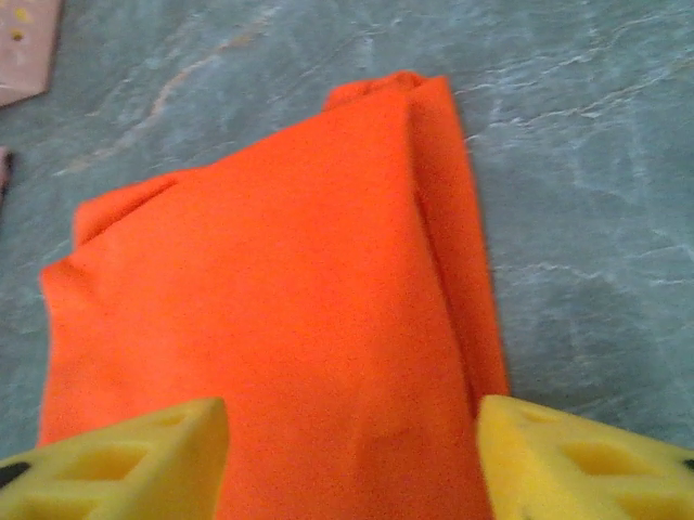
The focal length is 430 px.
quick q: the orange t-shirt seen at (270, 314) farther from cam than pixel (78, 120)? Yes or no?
no
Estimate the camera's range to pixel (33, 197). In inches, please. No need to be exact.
It's 11 in away.
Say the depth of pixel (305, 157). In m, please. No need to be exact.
Somewhere near 0.15 m.
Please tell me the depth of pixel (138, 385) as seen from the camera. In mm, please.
Roughly 165 mm from the viewpoint.
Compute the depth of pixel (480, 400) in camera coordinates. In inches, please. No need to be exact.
It's about 5 in away.
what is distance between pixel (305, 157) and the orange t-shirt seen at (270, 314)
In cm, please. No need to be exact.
5 cm or so.
